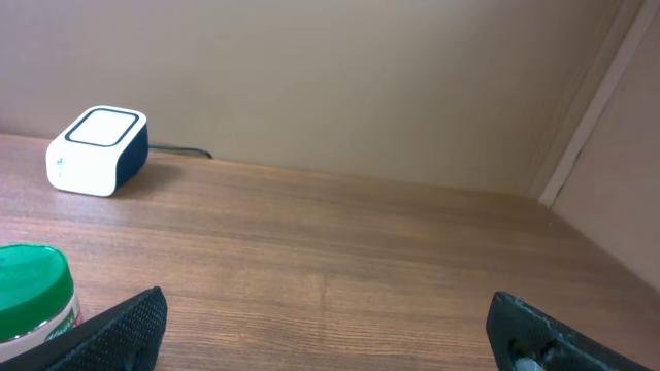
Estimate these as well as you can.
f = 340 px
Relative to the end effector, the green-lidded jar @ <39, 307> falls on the left.
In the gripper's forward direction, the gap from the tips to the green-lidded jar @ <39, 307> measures 8.0 cm.
